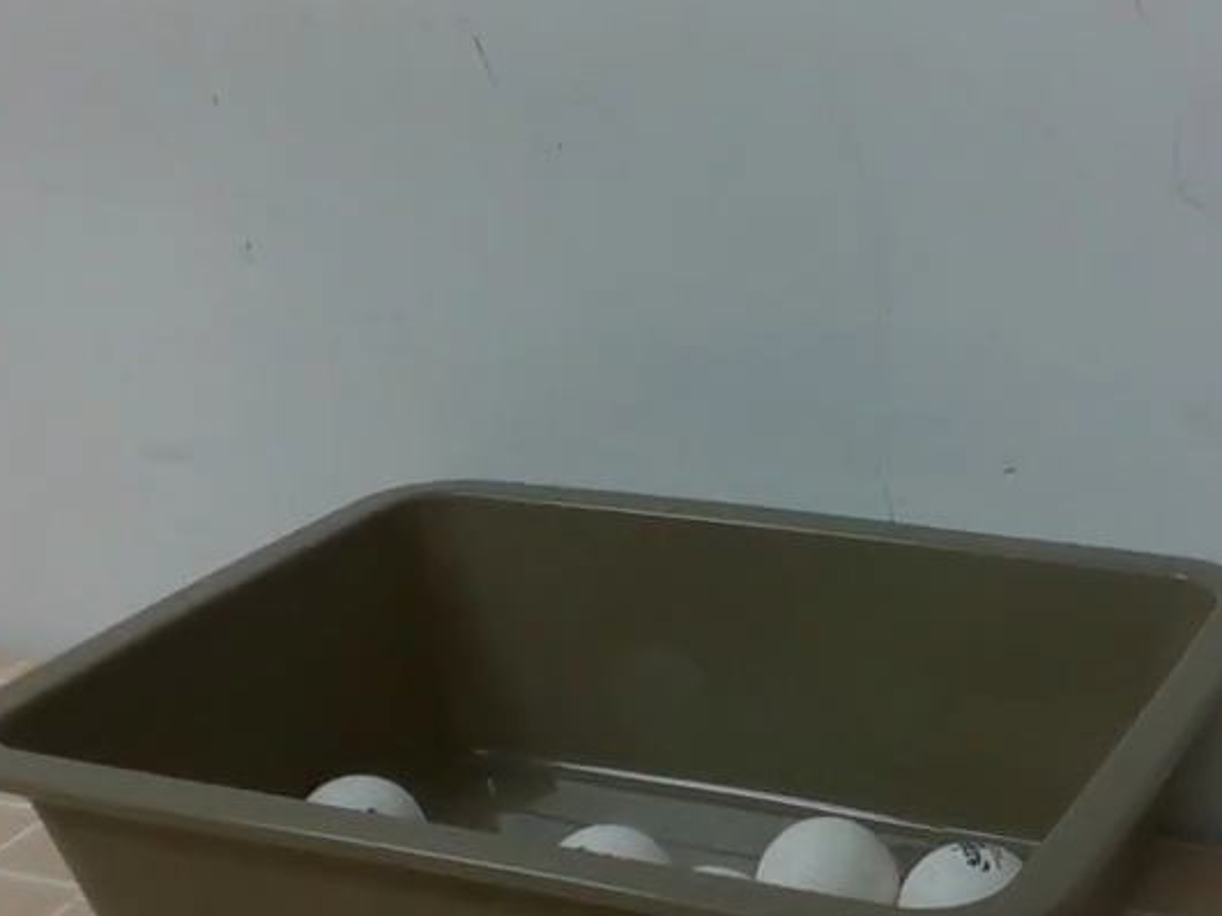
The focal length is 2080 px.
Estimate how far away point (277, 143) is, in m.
0.68
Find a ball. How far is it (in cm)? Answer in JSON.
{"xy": [829, 850], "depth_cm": 56.4}
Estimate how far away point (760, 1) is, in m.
0.60
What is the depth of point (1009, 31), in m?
0.57
